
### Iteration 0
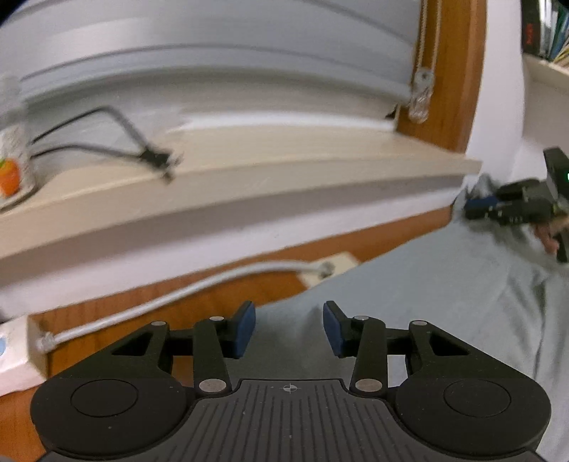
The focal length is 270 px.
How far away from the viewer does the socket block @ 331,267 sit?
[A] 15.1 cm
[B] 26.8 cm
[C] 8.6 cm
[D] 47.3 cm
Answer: [B]
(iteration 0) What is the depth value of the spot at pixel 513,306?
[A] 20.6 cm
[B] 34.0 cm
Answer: [A]

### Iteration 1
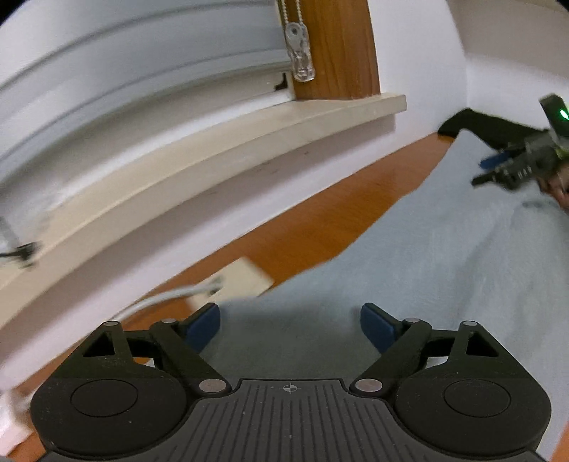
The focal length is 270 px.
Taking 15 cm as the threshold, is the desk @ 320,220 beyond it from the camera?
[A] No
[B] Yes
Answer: [B]
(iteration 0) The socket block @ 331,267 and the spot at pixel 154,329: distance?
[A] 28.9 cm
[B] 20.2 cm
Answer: [B]
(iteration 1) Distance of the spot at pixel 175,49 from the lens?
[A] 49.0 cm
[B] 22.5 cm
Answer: [B]
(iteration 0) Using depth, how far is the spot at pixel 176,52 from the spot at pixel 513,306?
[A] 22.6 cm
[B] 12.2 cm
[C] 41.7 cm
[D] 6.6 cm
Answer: [C]
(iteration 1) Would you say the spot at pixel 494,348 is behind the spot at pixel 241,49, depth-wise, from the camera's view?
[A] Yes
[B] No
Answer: [B]
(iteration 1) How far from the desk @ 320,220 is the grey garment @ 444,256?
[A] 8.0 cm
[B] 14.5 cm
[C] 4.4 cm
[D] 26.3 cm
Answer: [B]
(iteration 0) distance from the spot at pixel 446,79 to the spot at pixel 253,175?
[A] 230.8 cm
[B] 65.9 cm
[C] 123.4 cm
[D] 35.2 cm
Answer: [D]
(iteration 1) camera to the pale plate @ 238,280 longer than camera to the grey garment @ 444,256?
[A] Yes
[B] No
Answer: [A]
